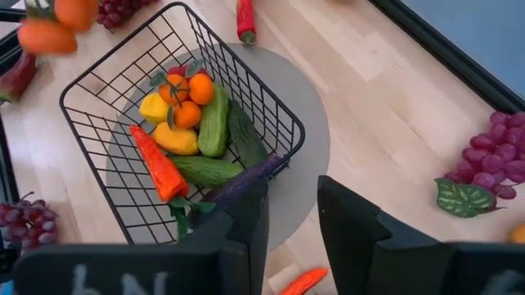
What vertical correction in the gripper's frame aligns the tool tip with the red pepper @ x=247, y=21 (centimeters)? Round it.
10cm up
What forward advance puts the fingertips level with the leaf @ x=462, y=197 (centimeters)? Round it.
about 17cm
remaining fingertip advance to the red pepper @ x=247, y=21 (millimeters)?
about 401mm
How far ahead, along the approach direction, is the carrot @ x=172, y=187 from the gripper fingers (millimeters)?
about 207mm
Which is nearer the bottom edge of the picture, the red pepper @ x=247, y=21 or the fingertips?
the fingertips
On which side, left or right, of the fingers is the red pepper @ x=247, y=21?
left
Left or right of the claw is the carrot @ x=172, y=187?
left
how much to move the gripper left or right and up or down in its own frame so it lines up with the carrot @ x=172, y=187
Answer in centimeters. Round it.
13cm to the left / 11cm down
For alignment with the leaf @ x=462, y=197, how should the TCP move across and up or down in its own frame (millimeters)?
224mm to the right / 109mm down
